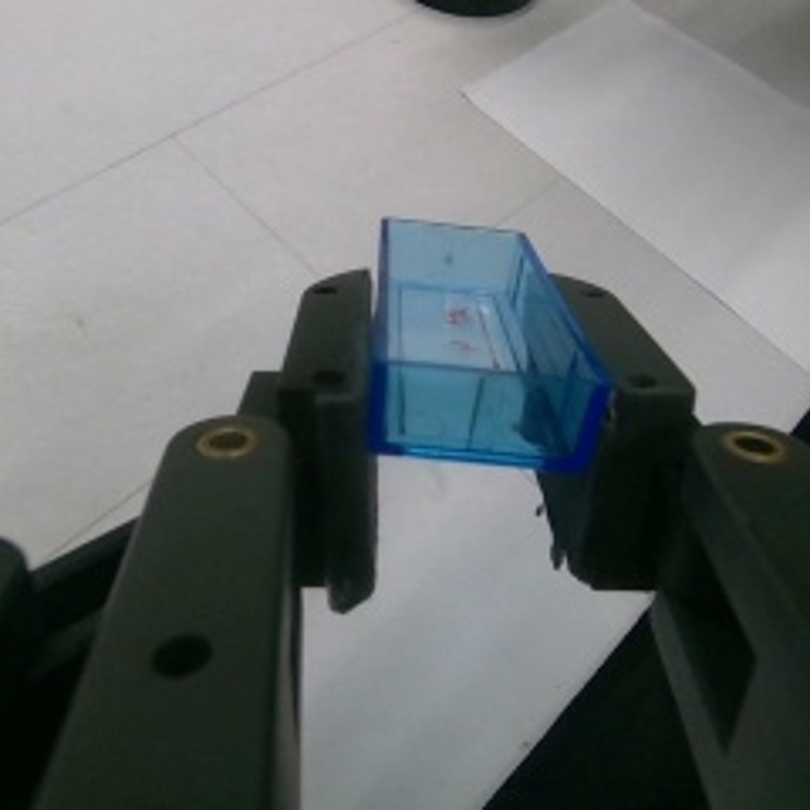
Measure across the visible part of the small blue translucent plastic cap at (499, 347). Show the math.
Physical size: about 2.9 cm
Opposite edges: (374, 334), (596, 358)
Apparent size = sqrt((596 - 374)^2 + (358 - 334)^2) = 223 px
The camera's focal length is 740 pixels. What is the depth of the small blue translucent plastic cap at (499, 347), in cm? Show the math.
Distance from the camera = focal length * physical size / apparent size = 740 * 2.9 / 223 = 9.6 cm
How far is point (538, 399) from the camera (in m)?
0.090
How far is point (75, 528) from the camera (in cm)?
17.3
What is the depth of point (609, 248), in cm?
23.8
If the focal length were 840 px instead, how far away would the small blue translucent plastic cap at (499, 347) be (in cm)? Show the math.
Distance from the camera = focal length * physical size / apparent size = 840 * 2.9 / 223 = 10.9 cm
